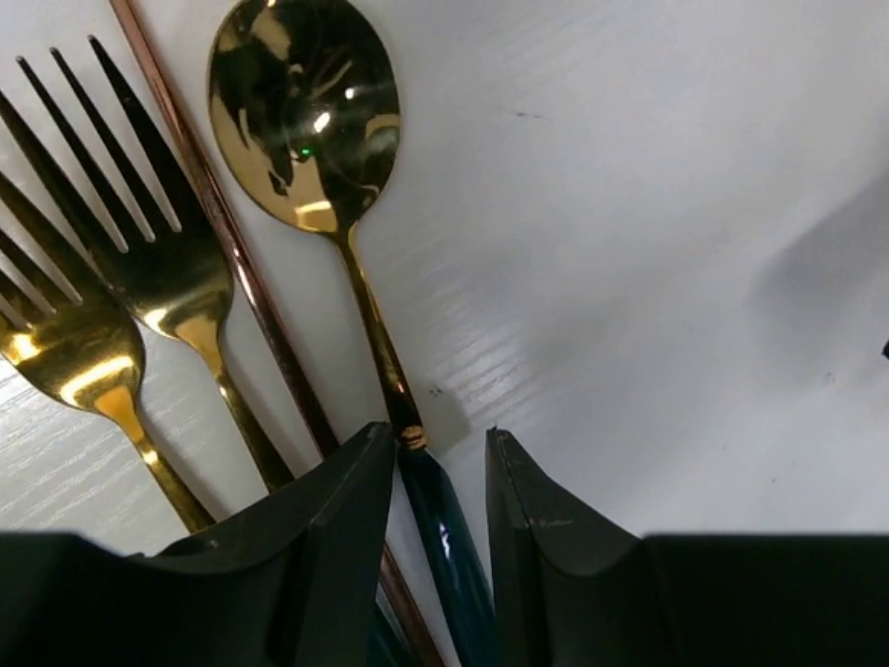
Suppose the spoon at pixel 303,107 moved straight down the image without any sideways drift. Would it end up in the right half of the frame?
No
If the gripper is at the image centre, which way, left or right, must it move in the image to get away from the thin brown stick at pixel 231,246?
Right
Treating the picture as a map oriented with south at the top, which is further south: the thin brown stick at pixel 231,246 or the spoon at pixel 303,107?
The spoon
